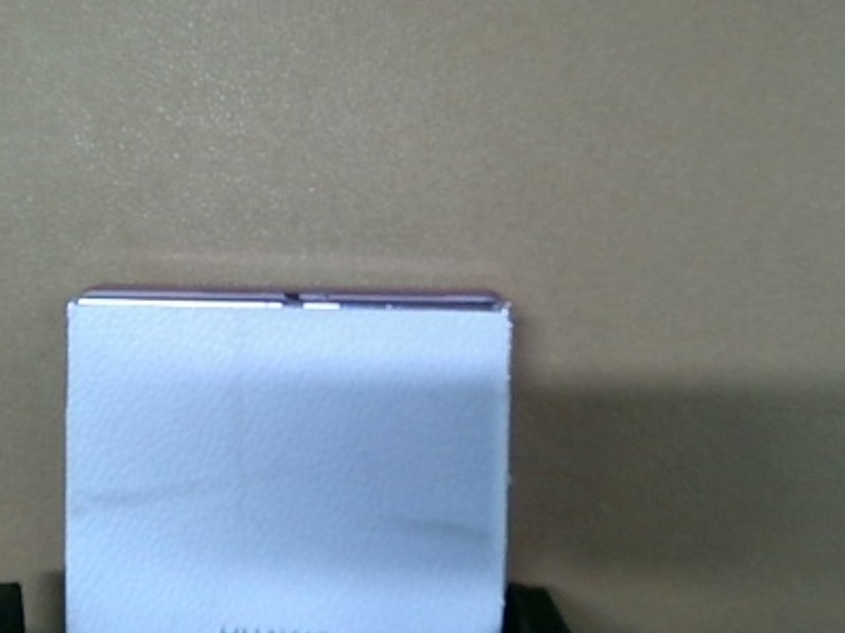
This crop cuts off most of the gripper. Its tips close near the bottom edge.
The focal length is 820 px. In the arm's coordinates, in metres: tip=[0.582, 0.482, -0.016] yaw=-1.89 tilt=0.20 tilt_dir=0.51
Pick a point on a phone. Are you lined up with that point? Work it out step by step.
Phone: at (289, 540)
Where the gripper would land: (273, 608)
Gap right in the image ≈ 0.009 m
Gap up in the image ≈ 0.022 m
Image right, in the arm's axes = (cos(yaw), sin(yaw)) = (cos(-1.89), sin(-1.89)) = (-0.314, -0.949)
Image up, in the arm's axes = (-sin(yaw), cos(yaw)) = (0.949, -0.314)
Move = gap right * image right + gap up * image up = 0.009 * (-0.314, -0.949) + 0.022 * (0.949, -0.314) = (0.018, -0.015) m
New position = tip + move = (0.582, 0.482) + (0.018, -0.015) = (0.600, 0.467) m
Length of the move = sqrt(0.018^2 + (-0.015)^2) = 0.023 m
Lined up (within 0.02 m)? 0.023 >= 0.02, so no
